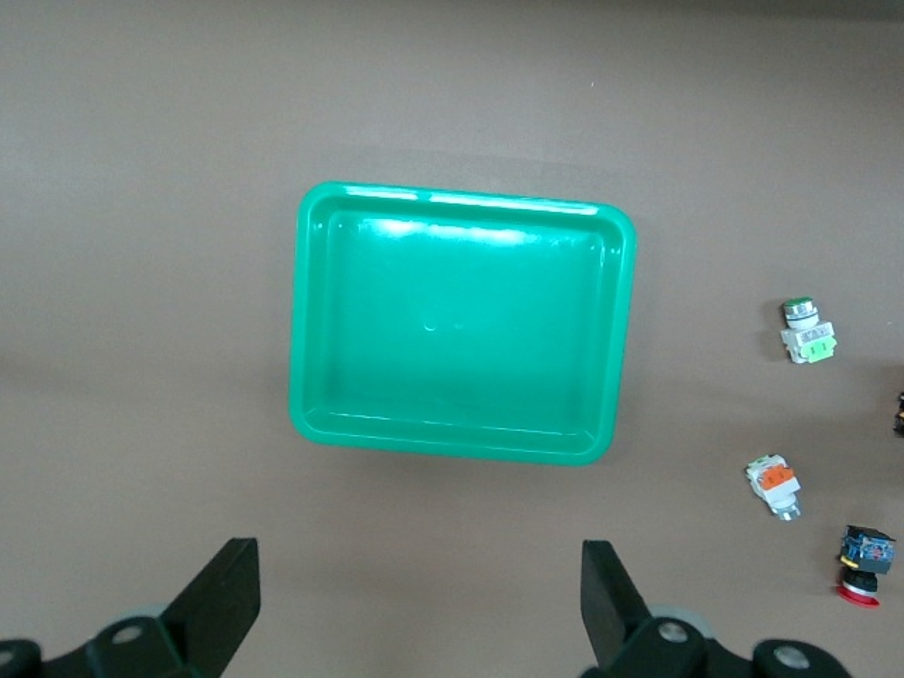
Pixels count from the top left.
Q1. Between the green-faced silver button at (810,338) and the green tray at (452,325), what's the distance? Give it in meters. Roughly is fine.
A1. Around 0.36 m.

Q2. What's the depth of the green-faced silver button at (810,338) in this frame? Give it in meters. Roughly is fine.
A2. Depth: 0.54 m.

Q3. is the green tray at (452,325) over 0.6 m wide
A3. No

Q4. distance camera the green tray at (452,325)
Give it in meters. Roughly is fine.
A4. Looks like 0.57 m.

